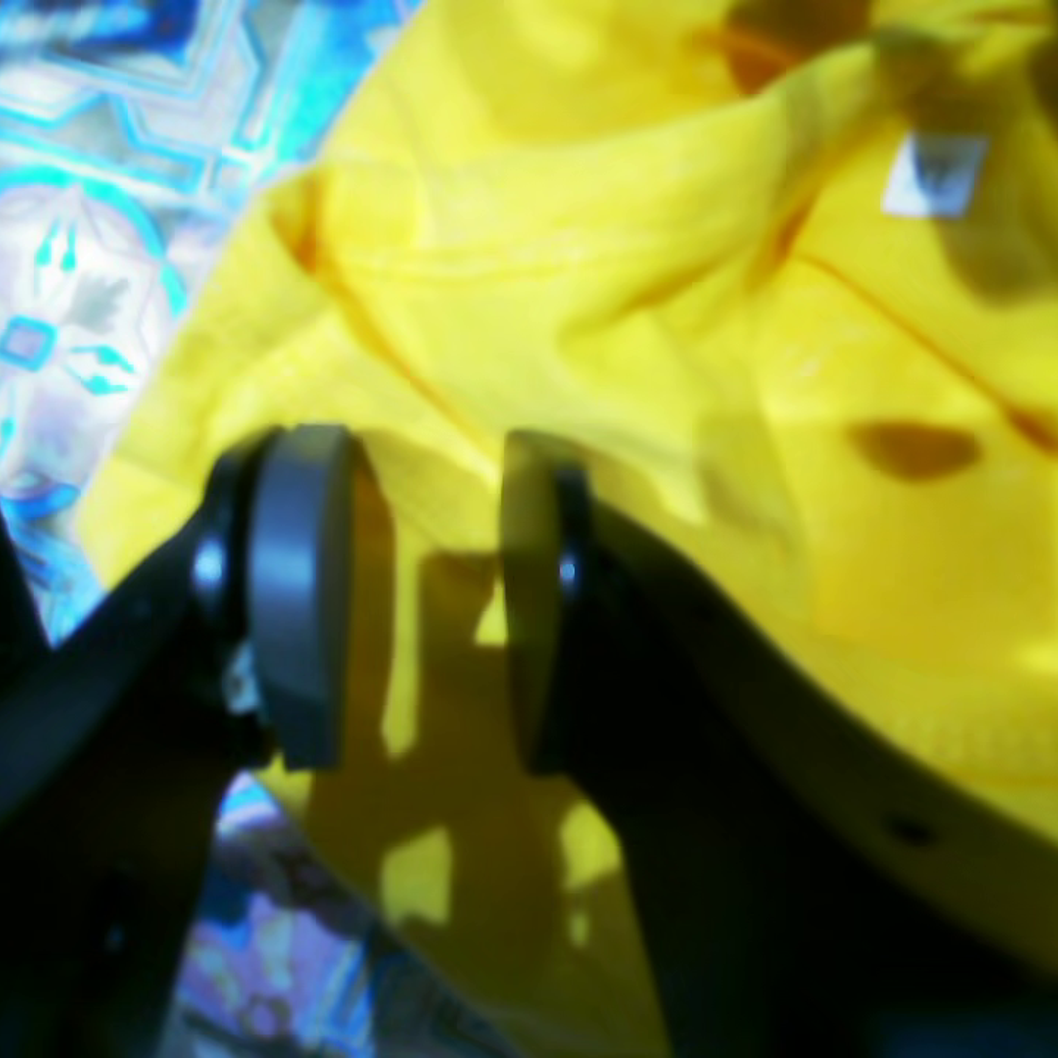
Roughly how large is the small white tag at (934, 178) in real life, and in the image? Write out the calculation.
Real size ≈ 1.4 cm
Edges: (931, 218), (938, 135)
Size in pixels = √((938 − 931)² + (218 − 135)²) = 83 px
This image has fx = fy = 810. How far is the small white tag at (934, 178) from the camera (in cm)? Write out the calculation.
Distance = focal length × real size ÷ size in pixels = 810 × 1.4 ÷ 83 = 13.7 cm
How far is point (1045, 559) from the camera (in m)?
0.139
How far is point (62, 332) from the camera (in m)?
0.192
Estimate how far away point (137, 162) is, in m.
0.186
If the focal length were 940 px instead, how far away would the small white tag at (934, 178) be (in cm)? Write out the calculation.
Distance = focal length × real size ÷ size in pixels = 940 × 1.4 ÷ 83 = 15.9 cm
